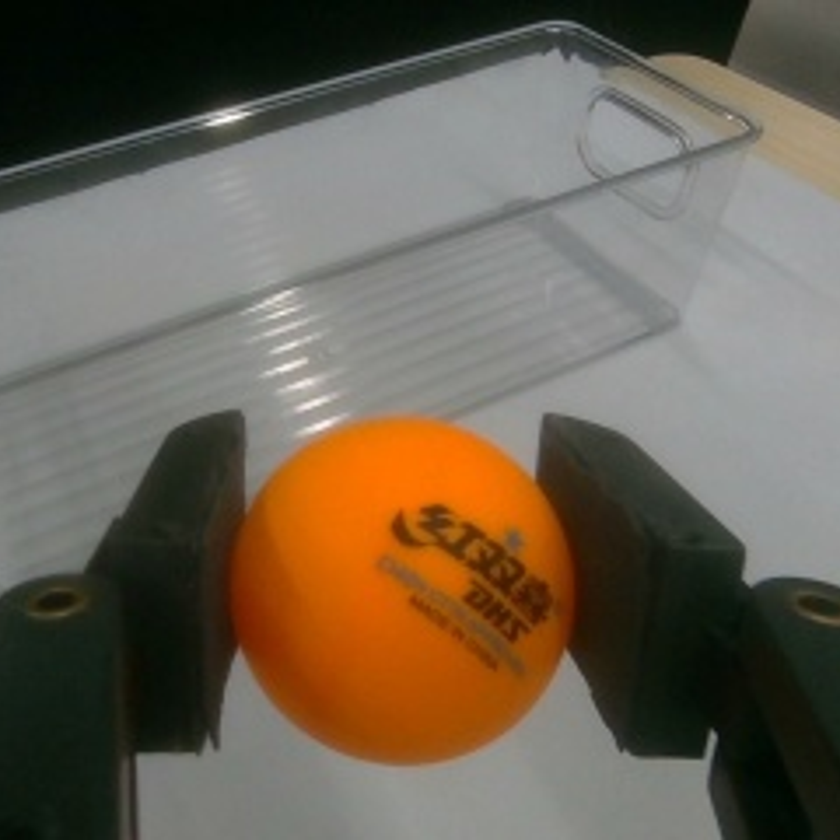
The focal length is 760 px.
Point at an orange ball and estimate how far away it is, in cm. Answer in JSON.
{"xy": [400, 568], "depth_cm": 6.7}
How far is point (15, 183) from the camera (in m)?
0.230
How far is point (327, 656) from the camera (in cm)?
6.7
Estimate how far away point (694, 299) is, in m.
0.281
